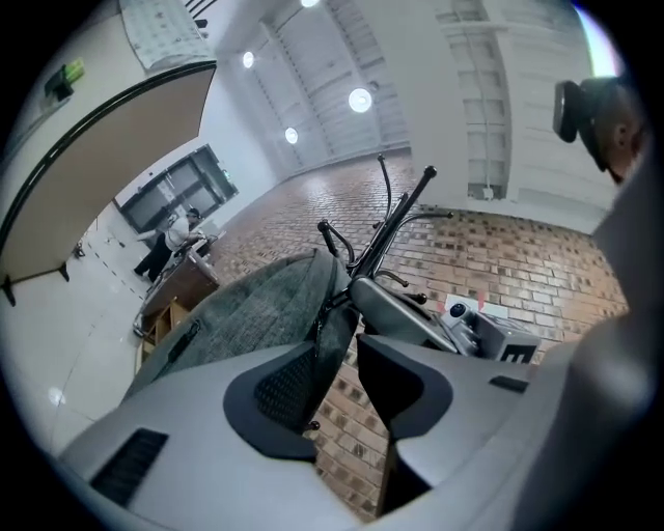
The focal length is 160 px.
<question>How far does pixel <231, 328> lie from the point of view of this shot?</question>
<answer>Roughly 3.6 inches.</answer>
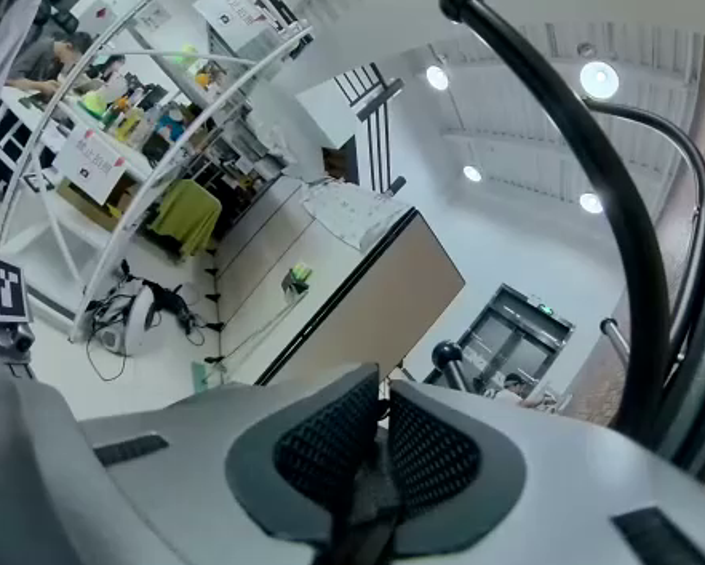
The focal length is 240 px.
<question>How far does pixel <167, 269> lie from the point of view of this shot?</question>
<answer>Roughly 84.0 inches.</answer>
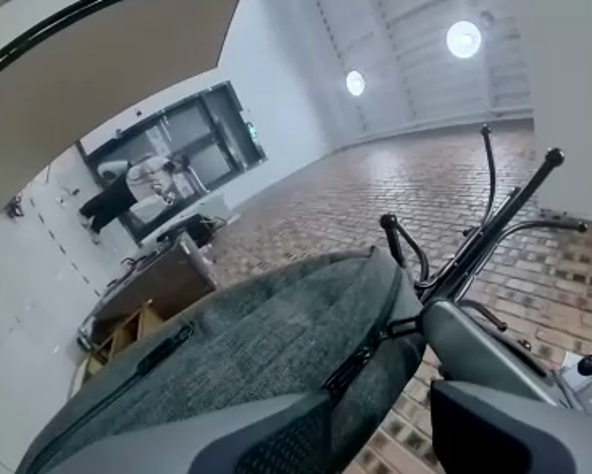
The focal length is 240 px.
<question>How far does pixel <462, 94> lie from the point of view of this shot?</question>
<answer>Roughly 124.7 inches.</answer>
